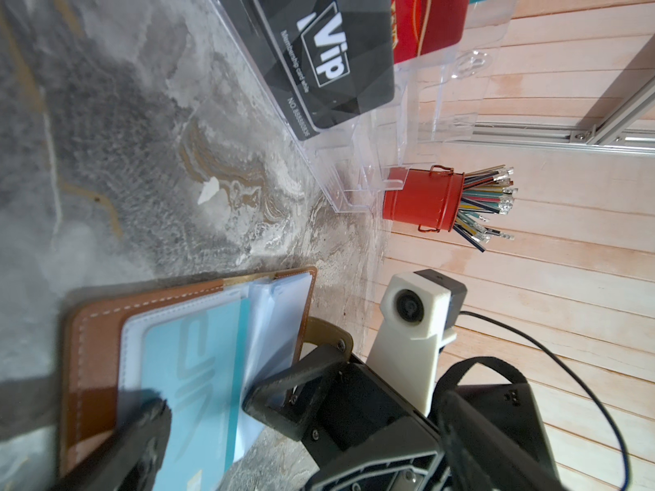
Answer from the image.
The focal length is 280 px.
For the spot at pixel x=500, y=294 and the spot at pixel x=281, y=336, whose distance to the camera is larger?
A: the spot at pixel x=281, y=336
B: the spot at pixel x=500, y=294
B
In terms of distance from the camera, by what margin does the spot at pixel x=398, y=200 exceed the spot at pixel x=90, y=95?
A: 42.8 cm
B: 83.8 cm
A
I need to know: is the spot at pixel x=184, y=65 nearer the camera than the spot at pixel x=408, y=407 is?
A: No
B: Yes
B
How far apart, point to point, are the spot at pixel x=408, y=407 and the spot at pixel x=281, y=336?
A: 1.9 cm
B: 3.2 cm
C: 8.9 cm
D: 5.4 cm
C
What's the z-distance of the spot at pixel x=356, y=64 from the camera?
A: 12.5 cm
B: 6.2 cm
A
